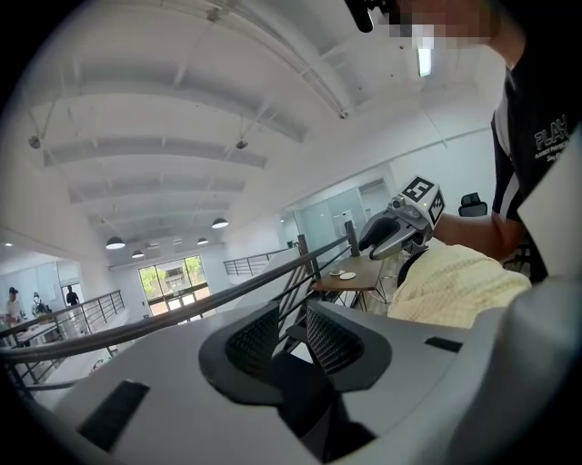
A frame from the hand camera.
| est. distance pixel (184, 181) to pixel (385, 121) (metres) | 5.25 |
| pixel (184, 181)/pixel (240, 180) farther from lens | pixel (240, 180) |
| measured depth of pixel (239, 252) (metres) | 6.40 |
